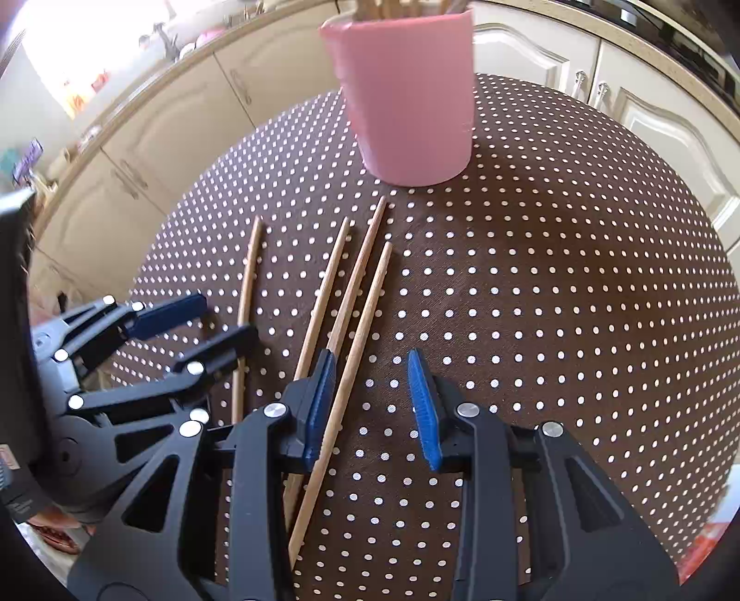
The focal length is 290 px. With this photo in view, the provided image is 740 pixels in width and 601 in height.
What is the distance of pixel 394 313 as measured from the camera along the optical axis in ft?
0.45

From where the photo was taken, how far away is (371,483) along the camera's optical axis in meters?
0.10

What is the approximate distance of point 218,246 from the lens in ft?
0.61

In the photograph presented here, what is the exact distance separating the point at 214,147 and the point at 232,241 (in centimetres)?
77.2

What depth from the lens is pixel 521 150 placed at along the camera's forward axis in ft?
0.55

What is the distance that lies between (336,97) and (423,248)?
0.668ft

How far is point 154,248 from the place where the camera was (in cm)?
21.0

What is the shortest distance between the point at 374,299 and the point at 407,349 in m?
0.03

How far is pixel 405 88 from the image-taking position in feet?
0.35

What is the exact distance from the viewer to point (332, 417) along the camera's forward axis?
0.388 ft

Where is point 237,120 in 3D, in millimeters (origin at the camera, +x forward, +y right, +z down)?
(704, -413, -510)

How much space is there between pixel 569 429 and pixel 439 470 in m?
0.08

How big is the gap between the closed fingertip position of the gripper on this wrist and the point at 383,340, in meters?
0.01

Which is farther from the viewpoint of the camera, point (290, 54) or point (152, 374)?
point (290, 54)

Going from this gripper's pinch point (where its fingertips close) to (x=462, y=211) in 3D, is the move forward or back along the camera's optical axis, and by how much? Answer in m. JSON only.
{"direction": "forward", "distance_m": 0.025}

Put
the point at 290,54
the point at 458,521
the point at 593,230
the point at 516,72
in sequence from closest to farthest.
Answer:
1. the point at 458,521
2. the point at 593,230
3. the point at 516,72
4. the point at 290,54

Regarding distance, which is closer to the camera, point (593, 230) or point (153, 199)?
point (593, 230)

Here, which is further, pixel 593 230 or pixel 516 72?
pixel 516 72

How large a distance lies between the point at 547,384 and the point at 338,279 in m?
0.12

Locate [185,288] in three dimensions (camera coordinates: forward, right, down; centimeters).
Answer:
(17.7, -13.6, 0.2)

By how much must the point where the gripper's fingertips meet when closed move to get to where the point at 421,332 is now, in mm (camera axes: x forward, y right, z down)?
(1, 22, -15)

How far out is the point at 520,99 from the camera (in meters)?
0.20

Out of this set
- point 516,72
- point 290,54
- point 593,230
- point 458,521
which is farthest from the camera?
point 290,54

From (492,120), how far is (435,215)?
11.6cm

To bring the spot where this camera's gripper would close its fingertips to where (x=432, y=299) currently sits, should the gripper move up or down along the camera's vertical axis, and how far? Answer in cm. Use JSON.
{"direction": "up", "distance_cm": 3.0}

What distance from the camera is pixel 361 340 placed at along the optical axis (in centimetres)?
13.3

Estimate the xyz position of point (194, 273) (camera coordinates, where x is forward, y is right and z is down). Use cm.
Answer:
(18.1, -13.1, -0.9)
